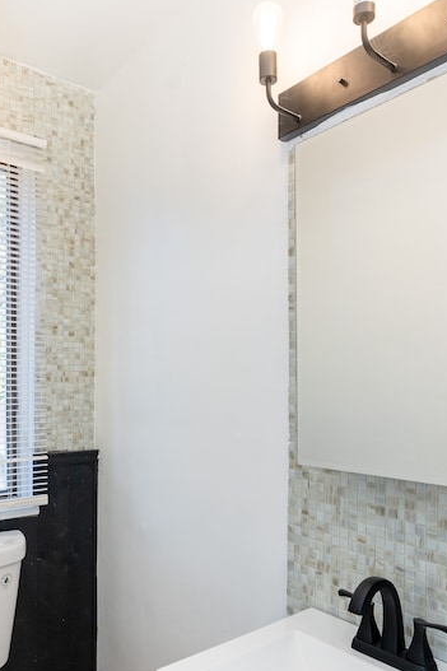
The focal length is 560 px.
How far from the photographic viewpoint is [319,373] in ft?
3.98

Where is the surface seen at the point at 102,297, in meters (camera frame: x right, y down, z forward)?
(-0.46, -0.14, 2.13)

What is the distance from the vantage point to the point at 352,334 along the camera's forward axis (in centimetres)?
115

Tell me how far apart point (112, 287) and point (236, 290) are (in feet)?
2.33

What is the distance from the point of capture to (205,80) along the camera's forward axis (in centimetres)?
169

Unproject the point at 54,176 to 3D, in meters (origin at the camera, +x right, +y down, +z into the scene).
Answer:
(-0.63, -0.58, 2.13)

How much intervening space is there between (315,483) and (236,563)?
0.38m

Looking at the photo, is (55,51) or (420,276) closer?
(420,276)

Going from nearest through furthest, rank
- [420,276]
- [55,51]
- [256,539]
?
1. [420,276]
2. [256,539]
3. [55,51]

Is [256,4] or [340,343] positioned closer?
[340,343]

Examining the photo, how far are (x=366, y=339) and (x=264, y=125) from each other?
0.67 m

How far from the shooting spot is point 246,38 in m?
1.57

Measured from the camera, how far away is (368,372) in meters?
1.12

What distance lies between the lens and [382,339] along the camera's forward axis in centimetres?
109

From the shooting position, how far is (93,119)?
2.26 metres

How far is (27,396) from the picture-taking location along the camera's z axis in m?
1.97

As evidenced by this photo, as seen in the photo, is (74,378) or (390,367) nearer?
(390,367)

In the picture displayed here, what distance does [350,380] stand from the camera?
1148 millimetres

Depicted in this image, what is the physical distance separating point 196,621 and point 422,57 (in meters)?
1.51

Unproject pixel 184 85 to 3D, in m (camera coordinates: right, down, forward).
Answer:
(-0.12, -0.75, 1.78)

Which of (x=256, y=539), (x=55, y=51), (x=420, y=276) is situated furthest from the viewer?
(x=55, y=51)

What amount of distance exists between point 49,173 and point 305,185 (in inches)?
47.7

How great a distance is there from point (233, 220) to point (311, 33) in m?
0.46
